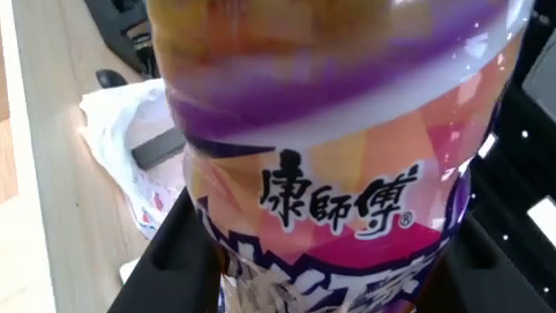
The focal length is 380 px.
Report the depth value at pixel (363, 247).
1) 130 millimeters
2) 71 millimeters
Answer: 2
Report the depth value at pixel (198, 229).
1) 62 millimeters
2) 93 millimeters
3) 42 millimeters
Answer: 2
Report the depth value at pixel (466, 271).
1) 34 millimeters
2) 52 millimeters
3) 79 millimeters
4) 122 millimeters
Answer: 3
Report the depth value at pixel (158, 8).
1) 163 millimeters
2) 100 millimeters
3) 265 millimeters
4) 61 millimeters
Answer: 4
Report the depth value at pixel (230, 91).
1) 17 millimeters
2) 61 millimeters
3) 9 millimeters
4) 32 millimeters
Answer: 2
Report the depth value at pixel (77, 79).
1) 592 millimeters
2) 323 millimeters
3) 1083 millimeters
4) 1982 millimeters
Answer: 1
